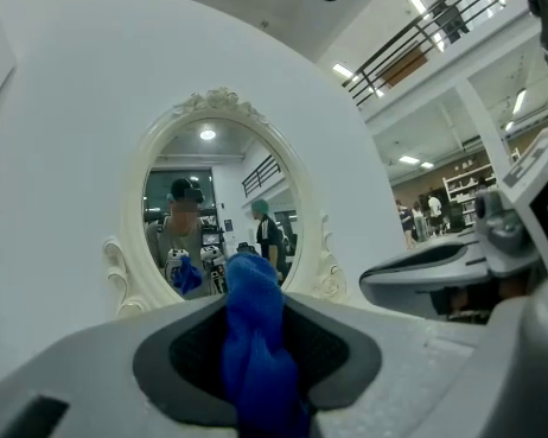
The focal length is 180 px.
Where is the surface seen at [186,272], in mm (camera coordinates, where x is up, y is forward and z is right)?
(-131, 389, -206)

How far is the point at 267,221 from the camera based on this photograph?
0.552 meters

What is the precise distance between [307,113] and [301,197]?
46.7 cm

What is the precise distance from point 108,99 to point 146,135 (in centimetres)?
21.2

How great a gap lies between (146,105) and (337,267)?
0.787 metres

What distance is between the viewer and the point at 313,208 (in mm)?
589

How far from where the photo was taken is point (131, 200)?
0.325 metres

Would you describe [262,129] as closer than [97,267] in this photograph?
No

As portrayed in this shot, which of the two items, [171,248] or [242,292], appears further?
[171,248]

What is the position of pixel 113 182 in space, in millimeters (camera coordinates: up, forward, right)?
(86, 327, -387)

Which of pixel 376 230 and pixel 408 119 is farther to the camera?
pixel 408 119

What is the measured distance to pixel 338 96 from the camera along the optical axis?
1.047m

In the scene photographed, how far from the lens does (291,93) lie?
2.453ft

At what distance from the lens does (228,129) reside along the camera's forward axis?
0.523 meters

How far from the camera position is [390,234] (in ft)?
3.027

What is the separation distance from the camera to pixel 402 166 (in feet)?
16.449

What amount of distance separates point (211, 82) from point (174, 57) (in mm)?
194

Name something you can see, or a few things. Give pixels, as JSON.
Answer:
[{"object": "cloth", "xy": [260, 363]}]
